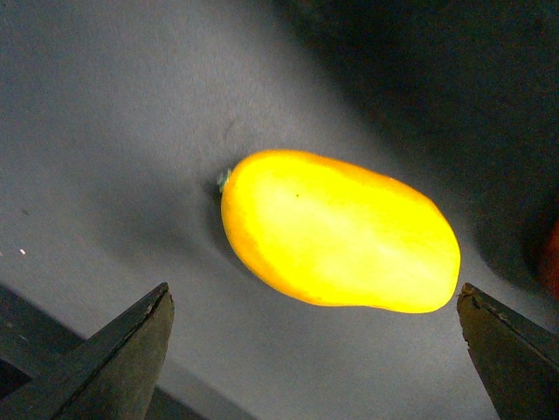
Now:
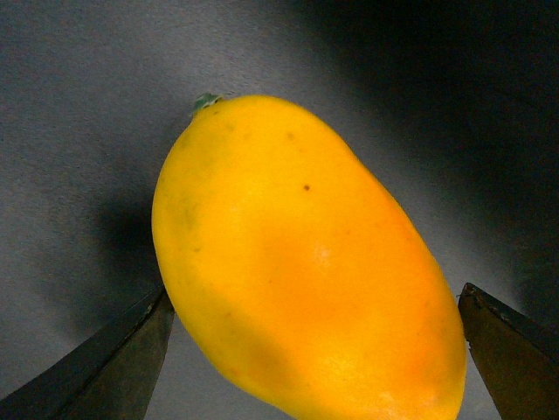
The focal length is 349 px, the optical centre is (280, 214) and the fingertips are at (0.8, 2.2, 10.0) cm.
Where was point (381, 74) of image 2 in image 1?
[358, 87]
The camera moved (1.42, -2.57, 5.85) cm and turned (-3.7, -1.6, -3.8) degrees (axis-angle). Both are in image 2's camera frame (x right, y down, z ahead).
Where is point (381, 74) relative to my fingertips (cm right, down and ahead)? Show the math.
In image 1: (358, 87)
Lens distortion: small
With the camera's turn undone = (358, 87) rotated by (3.7, 1.6, 3.8) degrees = (380, 66)
Shift in y = 66 - 74 = -8 px, too small to triangulate
Depth: about 10.9 cm
Right of the camera = (x - centre x) * depth / focal length = (381 - 280) * 10.9 / 349 = 3.2 cm
Down from the camera = (y - centre y) * depth / focal length = (74 - 214) * 10.9 / 349 = -4.4 cm
Offset = (right, down, depth) - fingertips = (3.2, -4.4, 10.9) - (0.8, 2.2, 10.0) = (2.4, -6.6, 0.9) cm
Would closing now pinch that exact spot? no
